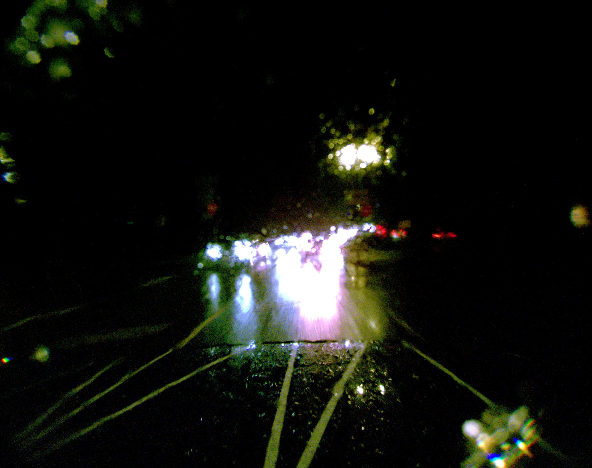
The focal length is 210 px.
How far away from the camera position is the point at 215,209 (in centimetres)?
1408

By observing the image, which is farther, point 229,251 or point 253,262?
point 253,262

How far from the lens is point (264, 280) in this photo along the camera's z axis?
7501mm

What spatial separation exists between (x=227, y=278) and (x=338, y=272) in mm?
4767

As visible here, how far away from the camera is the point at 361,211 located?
12979 mm

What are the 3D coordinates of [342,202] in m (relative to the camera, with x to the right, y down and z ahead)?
(2.90, -2.15, 13.21)

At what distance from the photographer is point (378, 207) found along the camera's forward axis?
1270 centimetres

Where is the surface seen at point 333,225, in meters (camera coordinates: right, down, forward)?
(2.38, -0.72, 13.51)

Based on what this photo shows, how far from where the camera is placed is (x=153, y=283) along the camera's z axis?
732 centimetres

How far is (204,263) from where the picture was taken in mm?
11462

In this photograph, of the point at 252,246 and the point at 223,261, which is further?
the point at 252,246

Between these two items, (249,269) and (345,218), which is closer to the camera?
(249,269)

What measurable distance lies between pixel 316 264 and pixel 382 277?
4711 millimetres

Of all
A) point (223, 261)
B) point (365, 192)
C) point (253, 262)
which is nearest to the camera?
point (223, 261)

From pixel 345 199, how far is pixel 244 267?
7630 mm

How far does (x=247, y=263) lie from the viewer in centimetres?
947

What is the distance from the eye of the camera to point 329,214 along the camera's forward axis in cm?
1339

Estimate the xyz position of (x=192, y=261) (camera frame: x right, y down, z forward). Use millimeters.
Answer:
(-6593, 1592, 13120)

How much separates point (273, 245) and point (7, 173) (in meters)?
28.2

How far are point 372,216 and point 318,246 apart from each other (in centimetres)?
381

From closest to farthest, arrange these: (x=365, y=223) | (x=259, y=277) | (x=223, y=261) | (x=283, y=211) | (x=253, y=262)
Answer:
(x=259, y=277) → (x=223, y=261) → (x=253, y=262) → (x=365, y=223) → (x=283, y=211)

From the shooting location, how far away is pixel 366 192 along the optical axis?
13.0m

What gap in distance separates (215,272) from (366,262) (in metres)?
7.18
